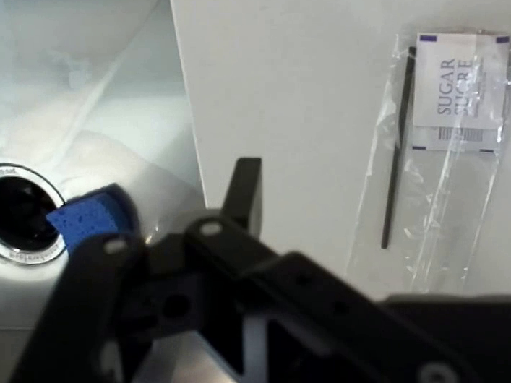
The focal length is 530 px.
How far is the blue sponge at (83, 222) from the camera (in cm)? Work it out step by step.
Physical size: about 7.1 cm
Endpoints: (58, 232), (124, 207)
Apparent size = sqrt((124 - 58)^2 + (232 - 207)^2) = 71 px
Distance = focal length * physical size / apparent size = 530 * 7.1 / 71 = 53.0 cm
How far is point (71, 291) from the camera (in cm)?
9.4
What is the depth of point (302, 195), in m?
0.311
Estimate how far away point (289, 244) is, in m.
0.323
